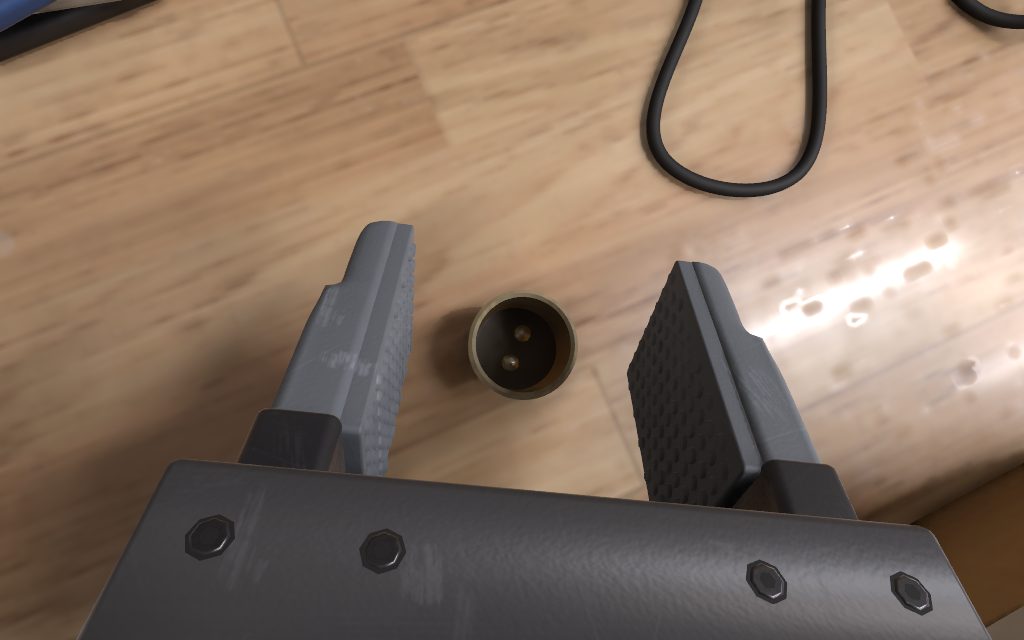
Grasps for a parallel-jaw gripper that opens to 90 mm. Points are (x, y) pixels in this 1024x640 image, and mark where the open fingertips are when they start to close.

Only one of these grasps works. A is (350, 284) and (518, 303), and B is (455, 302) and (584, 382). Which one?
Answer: B

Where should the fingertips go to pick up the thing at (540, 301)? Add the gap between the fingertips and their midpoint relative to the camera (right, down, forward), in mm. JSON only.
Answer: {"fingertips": [[476, 272], [557, 424]], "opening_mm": 53, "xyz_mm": [2, 9, 173]}

